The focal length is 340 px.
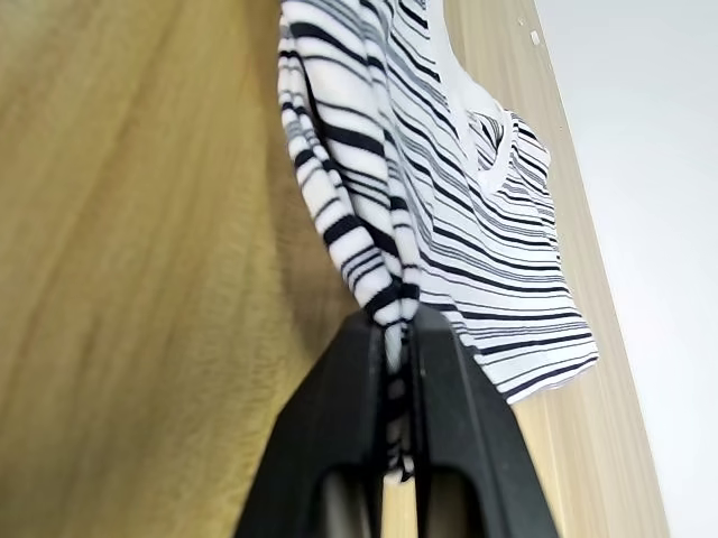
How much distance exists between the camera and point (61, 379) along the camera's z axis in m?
0.070

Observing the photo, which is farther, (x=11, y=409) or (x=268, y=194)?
(x=268, y=194)

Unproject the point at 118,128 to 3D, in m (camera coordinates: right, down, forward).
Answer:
(-0.061, -0.040, 0.085)

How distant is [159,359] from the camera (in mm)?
81

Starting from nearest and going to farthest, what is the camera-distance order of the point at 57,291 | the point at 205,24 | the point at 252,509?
the point at 252,509 → the point at 57,291 → the point at 205,24

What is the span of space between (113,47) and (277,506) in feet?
0.373

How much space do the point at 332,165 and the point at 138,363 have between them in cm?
6.8

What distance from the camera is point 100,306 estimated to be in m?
0.076

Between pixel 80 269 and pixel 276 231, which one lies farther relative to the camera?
pixel 276 231

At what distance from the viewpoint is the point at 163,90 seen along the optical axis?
0.093m

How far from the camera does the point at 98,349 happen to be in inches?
2.95

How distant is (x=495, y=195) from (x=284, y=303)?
0.674 feet

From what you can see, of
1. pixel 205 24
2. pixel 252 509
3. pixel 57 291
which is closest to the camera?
pixel 252 509

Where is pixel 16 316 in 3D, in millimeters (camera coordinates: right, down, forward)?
(-69, 6, 67)

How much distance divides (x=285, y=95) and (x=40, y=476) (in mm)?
105

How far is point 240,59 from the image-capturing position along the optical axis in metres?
0.111

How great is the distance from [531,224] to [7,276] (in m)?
0.307

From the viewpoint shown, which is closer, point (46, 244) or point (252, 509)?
point (252, 509)

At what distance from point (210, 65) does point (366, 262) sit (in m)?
0.080

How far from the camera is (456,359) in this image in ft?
0.221

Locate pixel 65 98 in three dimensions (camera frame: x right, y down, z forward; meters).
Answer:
(-0.069, -0.044, 0.078)

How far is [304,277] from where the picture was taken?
0.112m

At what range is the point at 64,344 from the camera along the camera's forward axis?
0.071 meters
